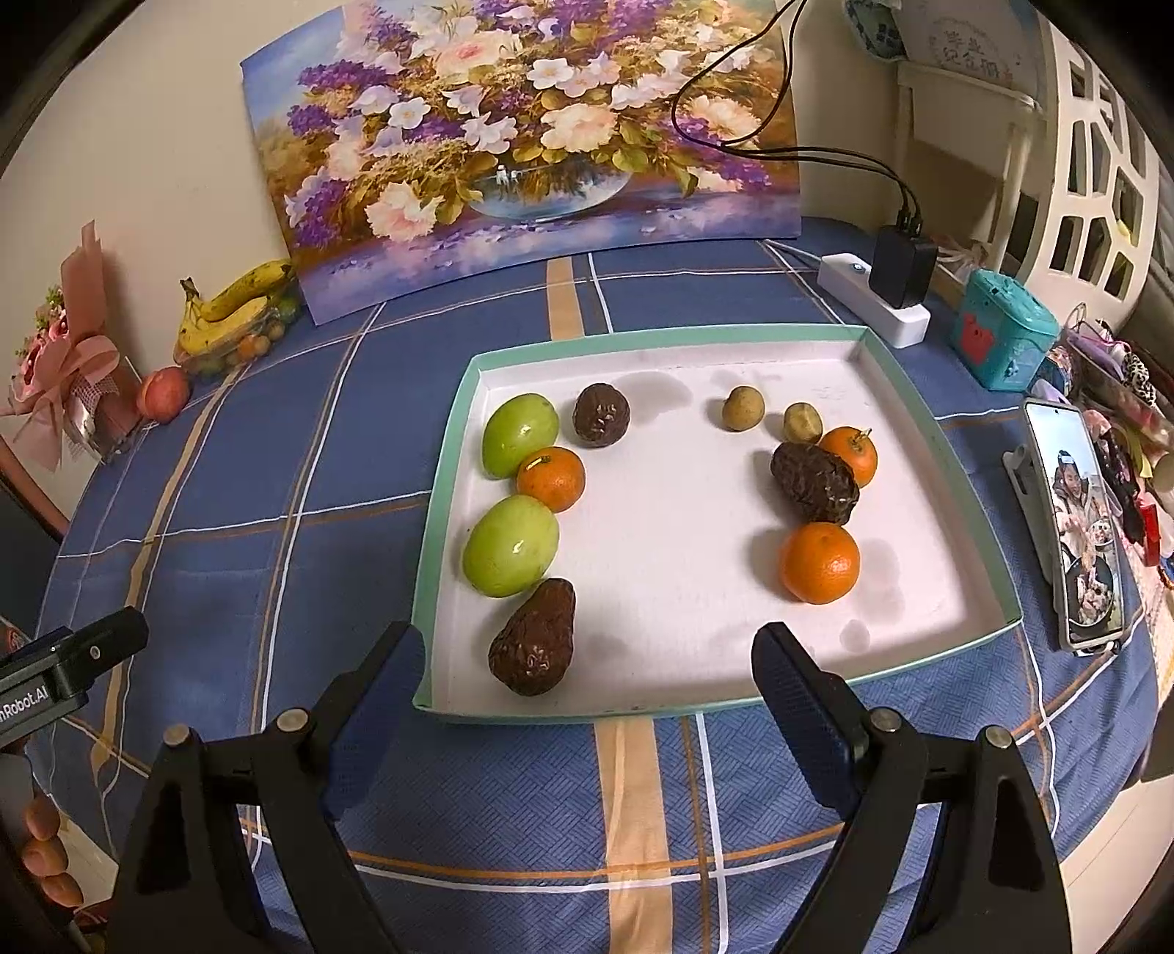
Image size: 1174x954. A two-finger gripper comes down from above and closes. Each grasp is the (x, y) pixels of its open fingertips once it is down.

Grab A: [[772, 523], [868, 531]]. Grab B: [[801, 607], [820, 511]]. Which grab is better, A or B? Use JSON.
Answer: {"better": "A", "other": "too_narrow"}

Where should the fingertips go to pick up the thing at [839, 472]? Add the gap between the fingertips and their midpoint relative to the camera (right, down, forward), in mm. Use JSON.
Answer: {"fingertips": [[772, 524], [868, 531]], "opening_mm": 55, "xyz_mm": [121, 12, 207]}

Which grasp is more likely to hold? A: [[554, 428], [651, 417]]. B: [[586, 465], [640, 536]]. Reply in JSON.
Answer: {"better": "A", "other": "misses"}

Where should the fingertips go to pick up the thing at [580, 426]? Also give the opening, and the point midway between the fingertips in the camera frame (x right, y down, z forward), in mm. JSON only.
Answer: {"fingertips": [[558, 436], [649, 423]], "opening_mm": 55, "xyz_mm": [11, -44, 266]}

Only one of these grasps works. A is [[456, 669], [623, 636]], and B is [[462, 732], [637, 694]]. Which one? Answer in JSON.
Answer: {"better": "A", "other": "slips"}

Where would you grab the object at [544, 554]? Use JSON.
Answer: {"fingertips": [[461, 587], [581, 559]]}

